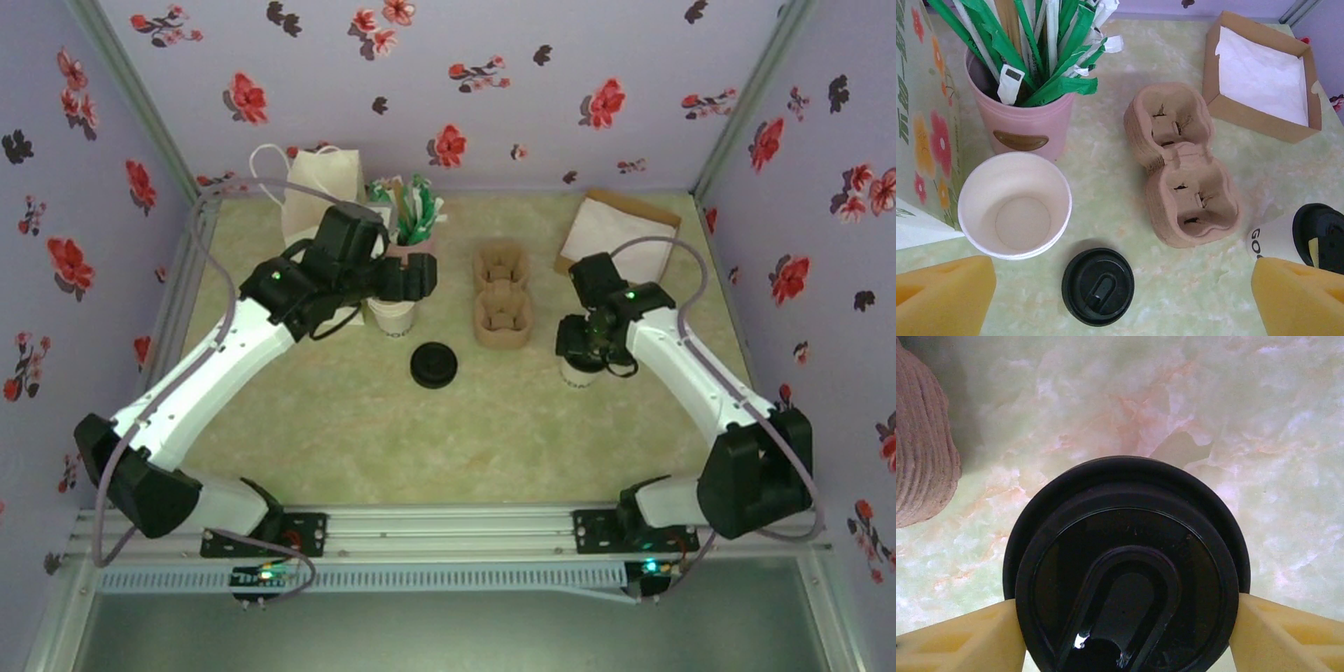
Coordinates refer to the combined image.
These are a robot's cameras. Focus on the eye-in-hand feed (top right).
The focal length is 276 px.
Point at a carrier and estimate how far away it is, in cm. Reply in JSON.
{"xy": [1183, 176], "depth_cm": 35.2}
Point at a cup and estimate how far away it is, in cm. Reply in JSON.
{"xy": [1274, 238], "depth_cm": 36.2}
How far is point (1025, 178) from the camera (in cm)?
27.4
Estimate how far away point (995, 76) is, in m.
0.275
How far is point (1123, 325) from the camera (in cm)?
34.3
